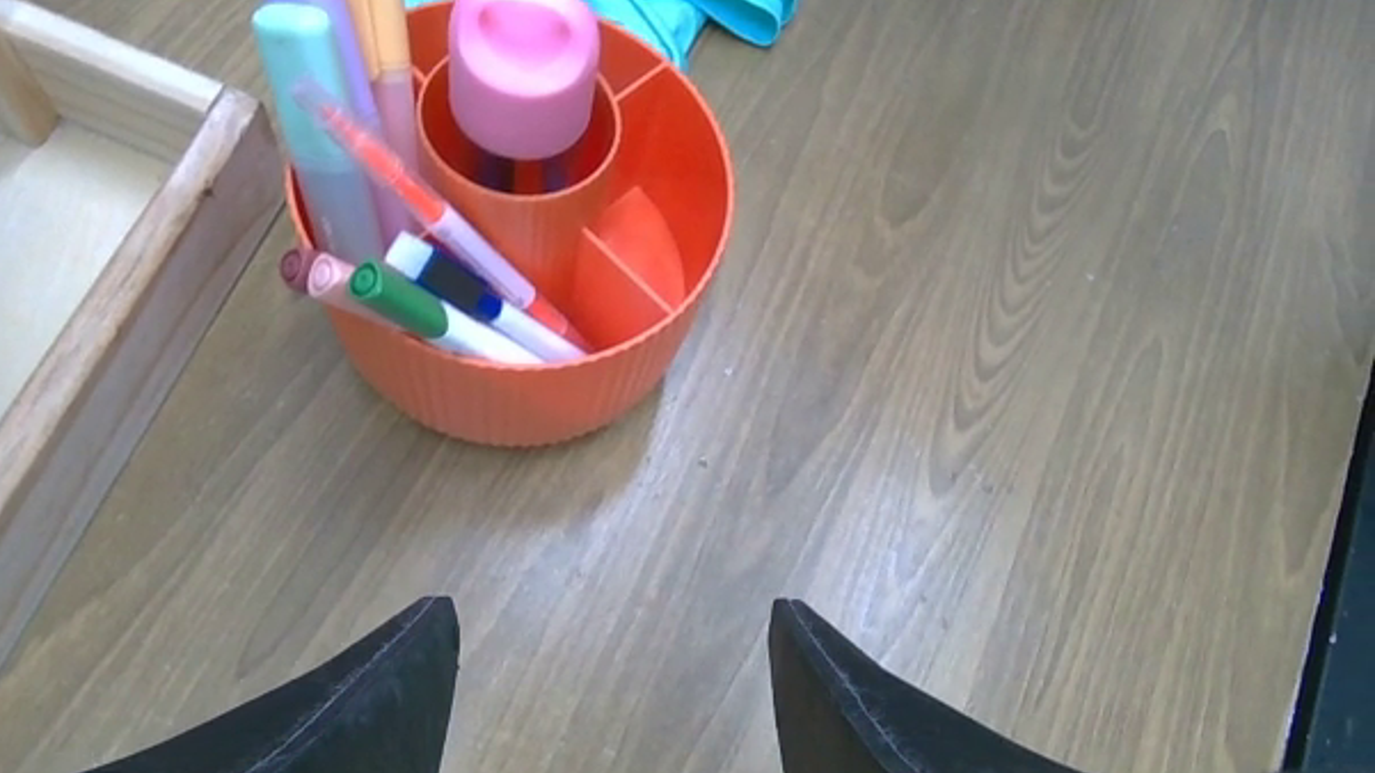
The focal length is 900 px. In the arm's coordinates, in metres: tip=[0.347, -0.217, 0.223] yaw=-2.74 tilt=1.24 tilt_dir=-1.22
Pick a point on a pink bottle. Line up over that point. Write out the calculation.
Pink bottle: pixel (522, 33)
Spot straight below the gripper: (556, 743)
Error right in the image ≈ -0.023 m
Error up in the image ≈ 0.169 m
Image right, in the arm's axes = (cos(yaw), sin(yaw)) = (cos(-2.74), sin(-2.74)) = (-0.920, -0.391)
Image up, in the arm's axes = (-sin(yaw), cos(yaw)) = (0.391, -0.920)
Move = error right * image right + error up * image up = -0.023 * (-0.920, -0.391) + 0.169 * (0.391, -0.920) = (0.087, -0.146) m
Goal = tip + move = (0.347, -0.217) + (0.087, -0.146) = (0.434, -0.363) m
Distance to move = sqrt(0.087^2 + (-0.146)^2) = 0.170 m
Already lined up (within 0.02 m)? 0.170 >= 0.02, so no
